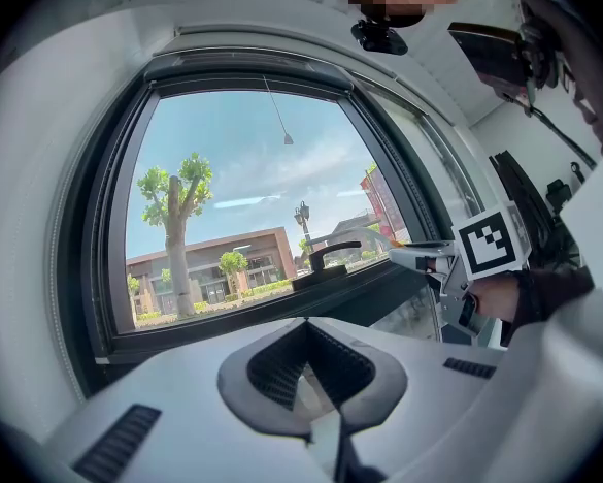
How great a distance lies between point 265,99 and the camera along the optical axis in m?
0.494

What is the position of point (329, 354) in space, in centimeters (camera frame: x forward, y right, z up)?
(7.6, 1.6, -6.4)

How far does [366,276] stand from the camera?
0.957 ft

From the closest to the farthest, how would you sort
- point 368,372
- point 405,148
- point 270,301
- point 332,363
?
1. point 368,372
2. point 332,363
3. point 270,301
4. point 405,148

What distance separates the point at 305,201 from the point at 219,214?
22.4cm

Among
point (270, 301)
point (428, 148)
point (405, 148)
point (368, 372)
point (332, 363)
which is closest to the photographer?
point (368, 372)

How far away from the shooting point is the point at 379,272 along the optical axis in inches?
11.85

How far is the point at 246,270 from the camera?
0.334 metres

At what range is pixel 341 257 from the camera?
0.337 metres

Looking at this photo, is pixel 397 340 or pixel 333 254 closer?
pixel 397 340

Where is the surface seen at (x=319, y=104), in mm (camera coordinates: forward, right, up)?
(580, 78, 630)

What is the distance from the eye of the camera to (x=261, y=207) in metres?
0.377

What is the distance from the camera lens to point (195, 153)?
36.1 cm

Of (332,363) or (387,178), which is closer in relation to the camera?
(332,363)

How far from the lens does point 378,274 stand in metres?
0.299

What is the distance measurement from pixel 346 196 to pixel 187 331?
504 mm

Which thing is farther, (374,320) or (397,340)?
(374,320)

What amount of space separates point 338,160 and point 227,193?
383 millimetres

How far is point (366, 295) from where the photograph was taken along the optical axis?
0.879 feet

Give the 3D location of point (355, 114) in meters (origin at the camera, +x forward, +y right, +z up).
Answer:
(0.540, 0.228, 0.550)

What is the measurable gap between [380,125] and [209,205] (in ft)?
2.168

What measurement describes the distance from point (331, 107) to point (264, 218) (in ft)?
2.175

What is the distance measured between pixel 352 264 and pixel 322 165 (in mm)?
329
